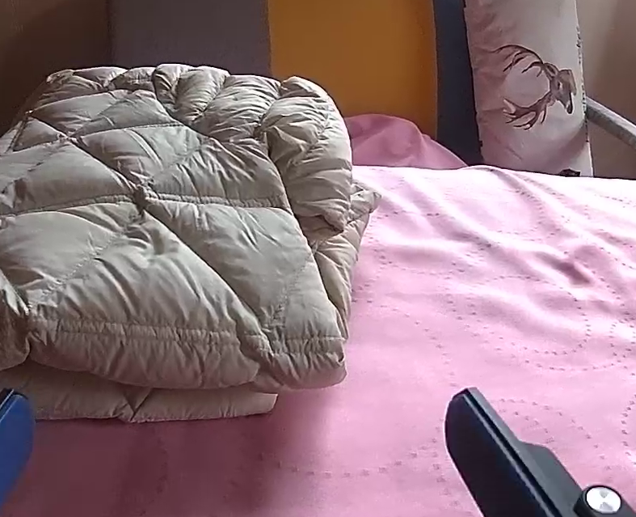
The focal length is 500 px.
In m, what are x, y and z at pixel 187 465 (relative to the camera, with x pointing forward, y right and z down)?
(0.228, -0.062, 0.103)

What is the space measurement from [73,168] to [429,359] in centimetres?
25.6

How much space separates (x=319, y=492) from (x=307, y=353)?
6.9cm

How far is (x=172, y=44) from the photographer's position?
43.03 inches

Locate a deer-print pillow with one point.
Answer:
(529, 71)

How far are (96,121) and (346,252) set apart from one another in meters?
0.20

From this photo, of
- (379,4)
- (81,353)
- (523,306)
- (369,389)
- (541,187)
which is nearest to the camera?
(81,353)

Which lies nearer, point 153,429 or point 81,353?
point 81,353

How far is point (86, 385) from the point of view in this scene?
0.23 meters

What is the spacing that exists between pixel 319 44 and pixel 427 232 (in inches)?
30.82

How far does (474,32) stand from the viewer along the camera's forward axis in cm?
106.8

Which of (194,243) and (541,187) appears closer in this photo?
(194,243)

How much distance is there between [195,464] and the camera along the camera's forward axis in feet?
0.75

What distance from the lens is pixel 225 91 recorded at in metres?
0.37

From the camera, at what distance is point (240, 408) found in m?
0.25

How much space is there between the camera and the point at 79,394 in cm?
22.8

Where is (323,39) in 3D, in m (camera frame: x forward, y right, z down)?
(1.103, 0.027, -0.512)

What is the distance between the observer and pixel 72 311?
0.20 metres
